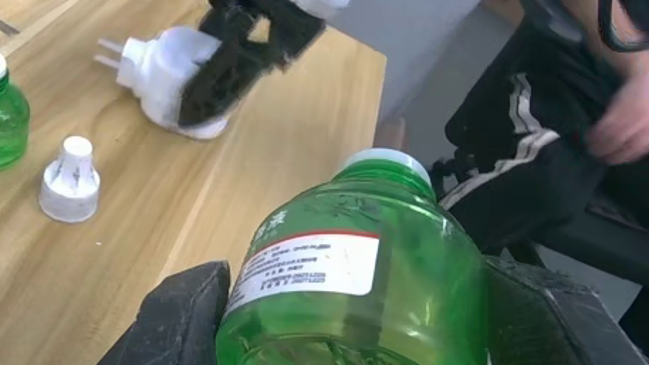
Hey, how wide's the white cap located at 68,198? (Unit: centimetres) Use a full sentence.
The breadth of the white cap located at 68,198 is about 2.6 cm.
please estimate depth for the white cap located at 68,198
(Unit: centimetres) Use a full sentence.
The distance from the camera to the white cap located at 68,198 is 26.7 cm.
